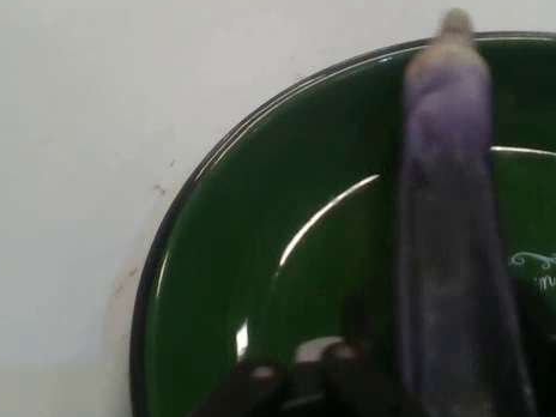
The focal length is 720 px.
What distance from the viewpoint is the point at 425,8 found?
13.16 inches

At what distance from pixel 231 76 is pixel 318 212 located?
92mm

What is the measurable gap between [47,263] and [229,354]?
79mm

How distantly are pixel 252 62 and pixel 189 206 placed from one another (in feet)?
0.36

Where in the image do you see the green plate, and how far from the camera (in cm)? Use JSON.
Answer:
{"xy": [260, 285], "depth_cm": 23.3}

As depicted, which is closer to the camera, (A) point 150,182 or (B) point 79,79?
(A) point 150,182

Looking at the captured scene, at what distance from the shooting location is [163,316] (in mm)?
206

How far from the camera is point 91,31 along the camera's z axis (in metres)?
0.34

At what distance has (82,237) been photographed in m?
0.26

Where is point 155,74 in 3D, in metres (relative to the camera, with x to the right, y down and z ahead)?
(-0.053, -0.058, 0.318)

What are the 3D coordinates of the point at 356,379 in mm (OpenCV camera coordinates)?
(13, 28, 121)

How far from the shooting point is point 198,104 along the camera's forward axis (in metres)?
0.30

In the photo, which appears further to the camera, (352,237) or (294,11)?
(294,11)

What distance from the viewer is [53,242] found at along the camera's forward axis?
261 millimetres

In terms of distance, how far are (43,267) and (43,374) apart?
1.63 inches

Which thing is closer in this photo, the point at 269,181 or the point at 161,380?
the point at 161,380

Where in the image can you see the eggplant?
[451,213]

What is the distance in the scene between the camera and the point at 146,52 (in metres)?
0.33

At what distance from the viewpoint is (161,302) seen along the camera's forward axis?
0.21 m
